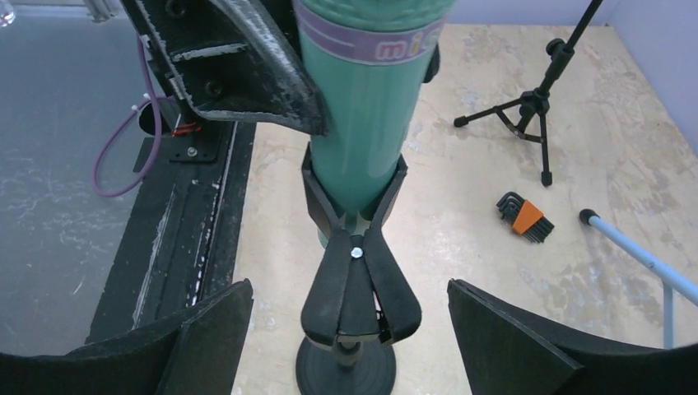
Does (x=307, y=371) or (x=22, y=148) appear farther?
(x=22, y=148)

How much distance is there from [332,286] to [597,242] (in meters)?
0.494

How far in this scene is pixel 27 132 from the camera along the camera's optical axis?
544mm

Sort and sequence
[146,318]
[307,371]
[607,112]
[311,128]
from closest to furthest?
[311,128] < [307,371] < [146,318] < [607,112]

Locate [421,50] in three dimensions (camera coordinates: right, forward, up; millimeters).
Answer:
(15, 81, 34)

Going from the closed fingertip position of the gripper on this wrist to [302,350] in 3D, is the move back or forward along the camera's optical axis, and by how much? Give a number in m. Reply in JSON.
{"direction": "forward", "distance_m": 0.250}

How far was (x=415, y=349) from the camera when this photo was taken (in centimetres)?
40.5

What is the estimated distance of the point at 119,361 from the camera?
0.062m

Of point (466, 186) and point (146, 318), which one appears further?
point (466, 186)

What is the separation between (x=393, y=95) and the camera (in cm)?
9.0

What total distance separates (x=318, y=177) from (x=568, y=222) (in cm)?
47.6

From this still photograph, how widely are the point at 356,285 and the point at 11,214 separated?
578 mm

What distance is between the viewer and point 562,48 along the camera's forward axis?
43.2cm

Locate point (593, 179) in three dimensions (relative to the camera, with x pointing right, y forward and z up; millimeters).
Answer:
(360, 533, 33)

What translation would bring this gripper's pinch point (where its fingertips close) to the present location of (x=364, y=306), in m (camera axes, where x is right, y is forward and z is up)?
(0.005, -0.029, 0.002)

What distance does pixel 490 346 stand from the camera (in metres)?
0.101

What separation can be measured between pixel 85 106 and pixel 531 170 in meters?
0.716

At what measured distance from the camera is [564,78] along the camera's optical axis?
2.132ft

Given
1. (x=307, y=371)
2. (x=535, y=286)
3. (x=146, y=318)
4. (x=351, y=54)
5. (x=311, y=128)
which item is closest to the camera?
(x=351, y=54)

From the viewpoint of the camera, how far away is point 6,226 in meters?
0.462

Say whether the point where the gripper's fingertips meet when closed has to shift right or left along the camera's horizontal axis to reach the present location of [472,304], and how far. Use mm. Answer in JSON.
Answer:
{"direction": "right", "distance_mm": 41}

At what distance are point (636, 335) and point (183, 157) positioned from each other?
63.5 centimetres

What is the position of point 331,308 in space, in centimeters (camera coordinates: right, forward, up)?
(-0.8, 11.4, -3.4)

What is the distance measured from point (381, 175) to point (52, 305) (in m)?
0.480

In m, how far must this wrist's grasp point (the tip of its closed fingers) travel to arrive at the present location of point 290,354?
0.296

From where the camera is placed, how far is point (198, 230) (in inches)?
18.62

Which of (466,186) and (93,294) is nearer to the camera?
(93,294)
